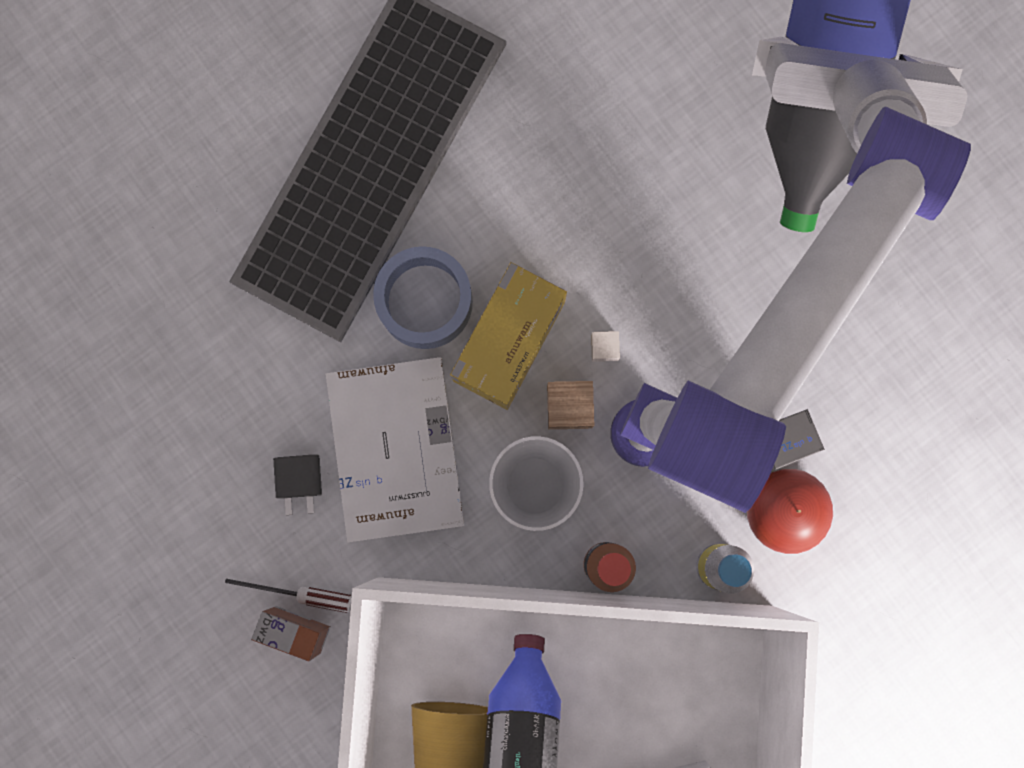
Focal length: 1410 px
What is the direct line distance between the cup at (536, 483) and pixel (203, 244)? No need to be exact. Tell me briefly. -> Straight-line distance, the cup at (536, 483) to pixel (203, 244): 0.4 meters.
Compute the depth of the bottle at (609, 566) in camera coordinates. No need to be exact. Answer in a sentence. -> The depth of the bottle at (609, 566) is 1.3 meters.
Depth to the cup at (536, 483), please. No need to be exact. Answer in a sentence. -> Seen from the camera, the cup at (536, 483) lies at a depth of 1.4 meters.
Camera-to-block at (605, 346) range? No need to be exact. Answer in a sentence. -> Along the camera's viewing axis, the block at (605, 346) is 1.4 meters out.
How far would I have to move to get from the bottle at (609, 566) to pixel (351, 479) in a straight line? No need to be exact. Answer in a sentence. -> The vector from the bottle at (609, 566) to pixel (351, 479) has a length of 0.3 meters.
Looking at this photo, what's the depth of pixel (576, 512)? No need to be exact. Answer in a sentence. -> Pixel (576, 512) is at a depth of 1.4 meters.
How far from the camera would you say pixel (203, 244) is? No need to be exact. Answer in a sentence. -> Pixel (203, 244) lies at roughly 1.5 meters from the camera.
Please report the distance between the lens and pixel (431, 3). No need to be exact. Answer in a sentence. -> The range from the camera to pixel (431, 3) is 1.5 meters.
